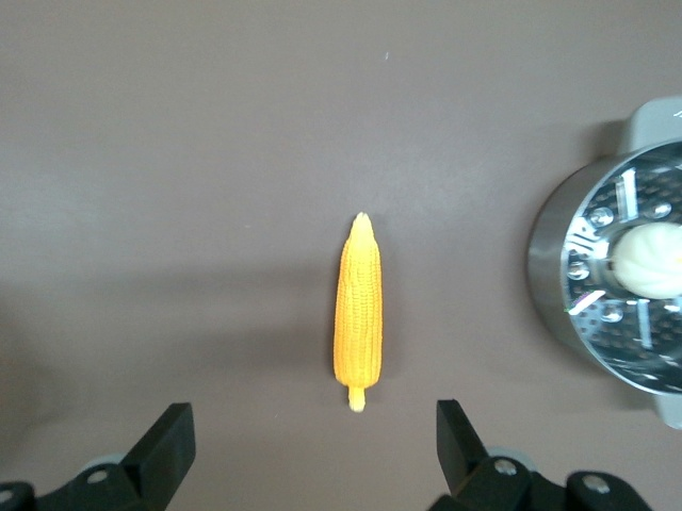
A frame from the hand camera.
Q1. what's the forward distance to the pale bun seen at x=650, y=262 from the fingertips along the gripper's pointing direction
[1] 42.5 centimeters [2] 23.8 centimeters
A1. 2

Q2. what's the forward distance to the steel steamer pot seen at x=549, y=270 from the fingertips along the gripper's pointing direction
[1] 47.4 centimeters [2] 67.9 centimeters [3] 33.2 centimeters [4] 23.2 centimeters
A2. 4

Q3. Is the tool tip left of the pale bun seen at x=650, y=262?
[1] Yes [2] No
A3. 1

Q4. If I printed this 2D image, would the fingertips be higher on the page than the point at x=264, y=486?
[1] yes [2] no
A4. 1

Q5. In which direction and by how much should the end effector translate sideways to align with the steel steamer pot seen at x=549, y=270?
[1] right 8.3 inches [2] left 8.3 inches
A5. 1

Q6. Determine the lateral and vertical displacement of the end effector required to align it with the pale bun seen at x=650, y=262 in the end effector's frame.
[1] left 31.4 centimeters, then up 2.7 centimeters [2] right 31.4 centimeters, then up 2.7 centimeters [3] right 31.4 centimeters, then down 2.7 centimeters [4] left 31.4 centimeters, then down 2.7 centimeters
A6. 2

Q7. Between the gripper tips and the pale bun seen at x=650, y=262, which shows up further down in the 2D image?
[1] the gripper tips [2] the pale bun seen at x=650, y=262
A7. 1

